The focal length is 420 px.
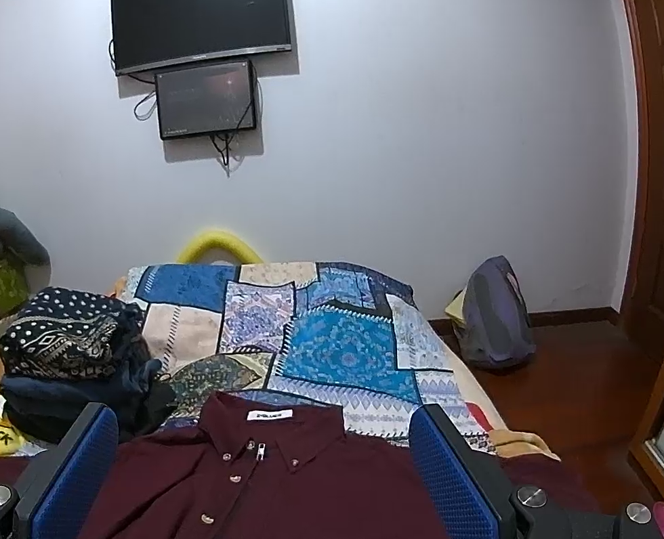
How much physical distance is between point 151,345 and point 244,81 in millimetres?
1088

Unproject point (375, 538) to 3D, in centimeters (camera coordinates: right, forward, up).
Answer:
(5.5, 35.6, -26.7)

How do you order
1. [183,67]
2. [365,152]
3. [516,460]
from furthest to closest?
[365,152], [183,67], [516,460]

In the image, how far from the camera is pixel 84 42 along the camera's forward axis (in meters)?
1.337

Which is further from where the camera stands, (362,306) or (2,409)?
(362,306)

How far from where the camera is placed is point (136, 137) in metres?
1.507

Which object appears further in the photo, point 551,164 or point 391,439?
point 551,164

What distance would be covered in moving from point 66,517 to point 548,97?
2068 millimetres

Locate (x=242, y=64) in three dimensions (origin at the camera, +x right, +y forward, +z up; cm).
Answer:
(-30.5, 141.1, 77.7)

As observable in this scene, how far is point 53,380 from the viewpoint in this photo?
1.639ft

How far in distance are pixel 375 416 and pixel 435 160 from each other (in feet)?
4.296

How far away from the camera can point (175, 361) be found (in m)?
0.791

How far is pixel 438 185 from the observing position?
5.566 feet

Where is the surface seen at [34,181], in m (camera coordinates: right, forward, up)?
(-1.297, 1.488, 0.426)

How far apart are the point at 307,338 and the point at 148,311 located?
0.345m

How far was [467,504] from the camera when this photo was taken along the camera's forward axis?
80mm

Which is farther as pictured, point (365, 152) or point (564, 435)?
point (365, 152)

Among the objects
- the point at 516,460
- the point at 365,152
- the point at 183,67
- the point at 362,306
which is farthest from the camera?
the point at 365,152

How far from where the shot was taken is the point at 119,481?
1.305 ft

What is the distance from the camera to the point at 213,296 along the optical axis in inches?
36.84

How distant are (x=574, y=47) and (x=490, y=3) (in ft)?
1.561

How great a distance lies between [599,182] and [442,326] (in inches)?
43.52

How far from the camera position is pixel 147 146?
1.526 metres
